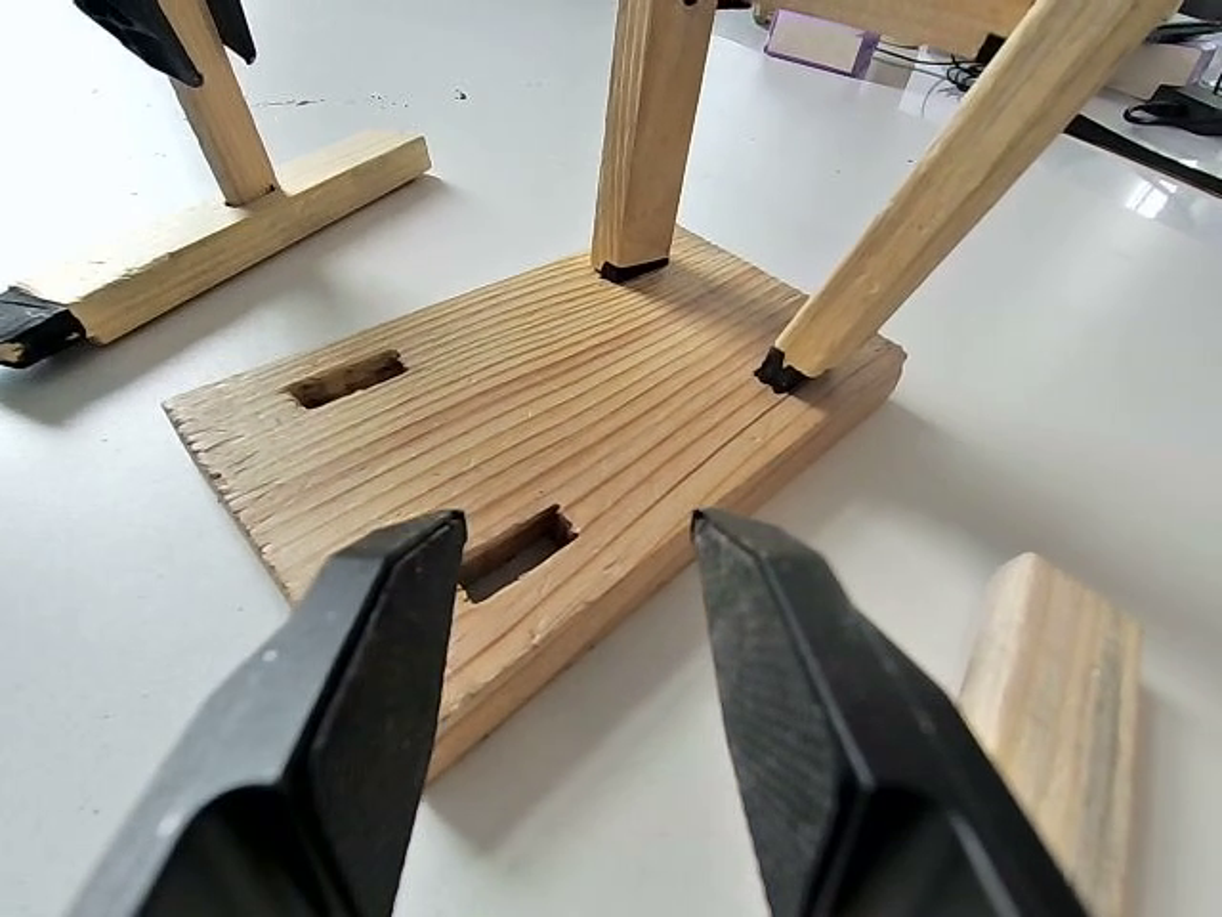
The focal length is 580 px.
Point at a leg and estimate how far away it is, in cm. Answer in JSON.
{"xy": [659, 33], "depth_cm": 19.2}
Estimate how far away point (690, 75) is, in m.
0.206
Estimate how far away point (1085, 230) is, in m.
0.384
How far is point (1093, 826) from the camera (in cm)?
13.0
